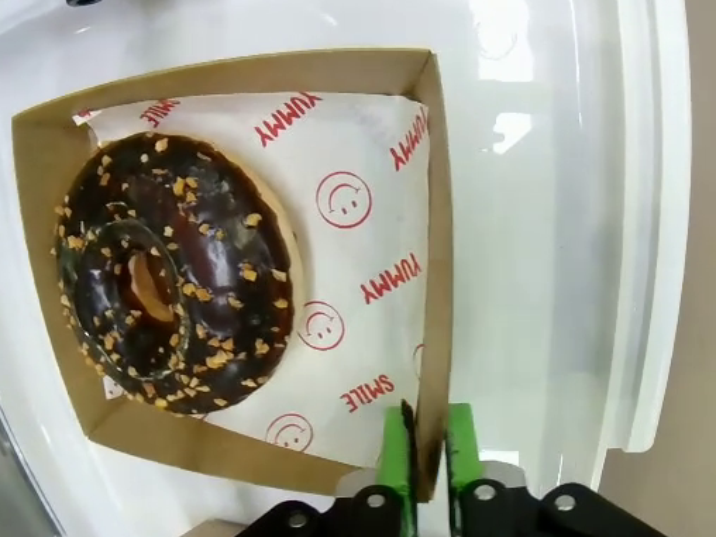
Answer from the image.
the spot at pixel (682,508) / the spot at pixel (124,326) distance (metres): 0.24
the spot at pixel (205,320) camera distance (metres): 0.14
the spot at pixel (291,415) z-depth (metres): 0.18
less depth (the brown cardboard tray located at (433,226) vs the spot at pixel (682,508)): brown cardboard tray located at (433,226)
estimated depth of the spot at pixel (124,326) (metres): 0.15
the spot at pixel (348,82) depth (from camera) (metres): 0.14
